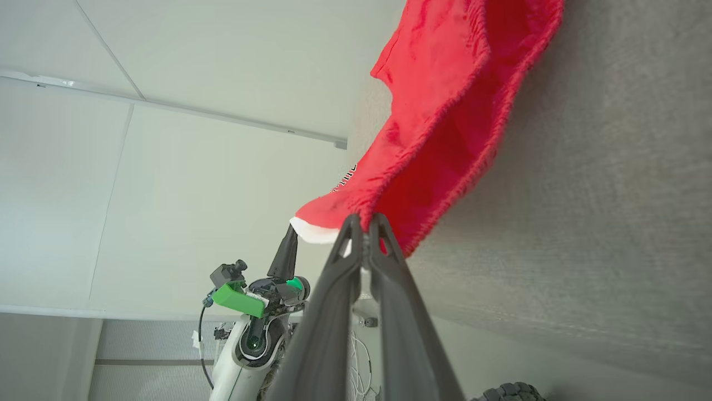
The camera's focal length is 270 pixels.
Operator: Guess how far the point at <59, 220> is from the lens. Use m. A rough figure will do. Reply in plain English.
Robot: It's 0.90 m away.
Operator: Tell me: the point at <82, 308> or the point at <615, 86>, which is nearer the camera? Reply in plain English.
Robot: The point at <615, 86>.
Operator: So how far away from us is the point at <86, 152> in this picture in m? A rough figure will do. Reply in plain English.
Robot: Close to 0.94 m.
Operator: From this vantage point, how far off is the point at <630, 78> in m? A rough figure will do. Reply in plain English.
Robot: Maybe 0.11 m.
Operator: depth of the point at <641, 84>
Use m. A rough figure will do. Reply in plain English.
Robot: Roughly 0.11 m from the viewpoint.
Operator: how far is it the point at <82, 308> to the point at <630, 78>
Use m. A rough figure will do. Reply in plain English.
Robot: Close to 1.41 m.
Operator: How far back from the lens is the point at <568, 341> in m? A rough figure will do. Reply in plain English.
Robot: 0.16 m, roughly.
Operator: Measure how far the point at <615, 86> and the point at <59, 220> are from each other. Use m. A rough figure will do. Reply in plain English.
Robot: Roughly 1.39 m.
